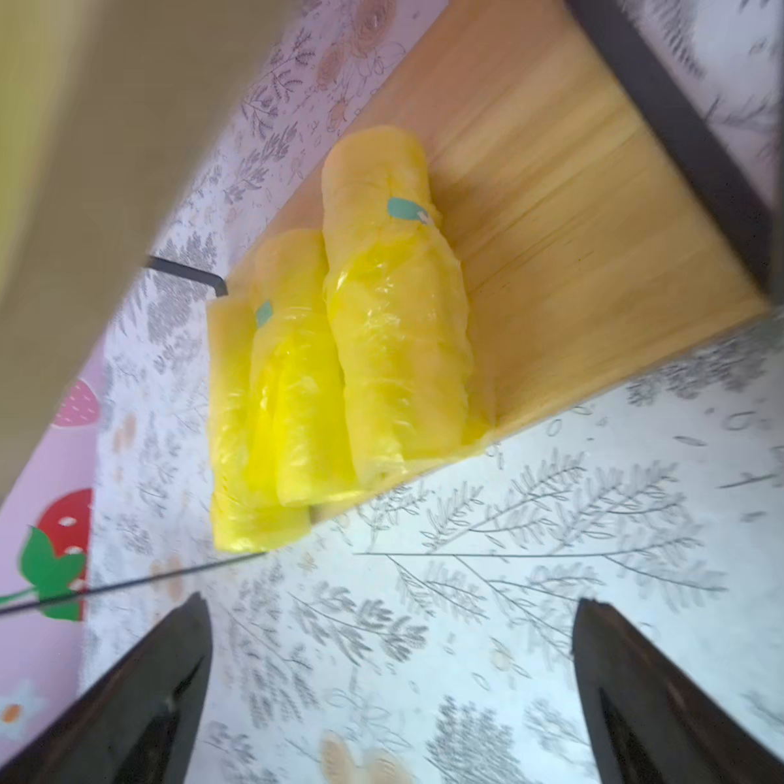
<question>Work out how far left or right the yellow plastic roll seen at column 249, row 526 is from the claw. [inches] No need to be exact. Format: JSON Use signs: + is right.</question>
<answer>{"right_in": -3}</answer>
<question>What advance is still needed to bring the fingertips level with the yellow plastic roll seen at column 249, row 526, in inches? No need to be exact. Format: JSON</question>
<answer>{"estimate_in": 4}</answer>
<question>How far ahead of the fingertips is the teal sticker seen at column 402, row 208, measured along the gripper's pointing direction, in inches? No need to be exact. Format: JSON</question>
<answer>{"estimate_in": 5}</answer>
